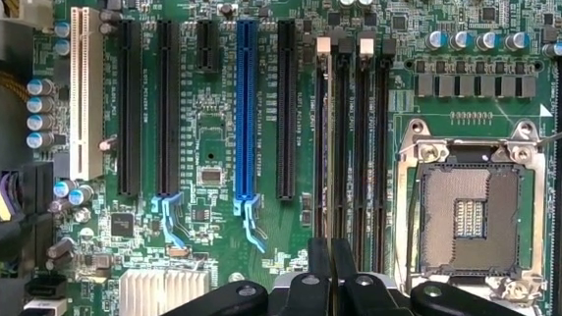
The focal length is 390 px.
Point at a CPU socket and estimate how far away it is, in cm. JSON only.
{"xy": [471, 216], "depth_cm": 19.9}
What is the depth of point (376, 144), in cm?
20.0
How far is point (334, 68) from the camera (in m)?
0.199
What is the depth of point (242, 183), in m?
0.196
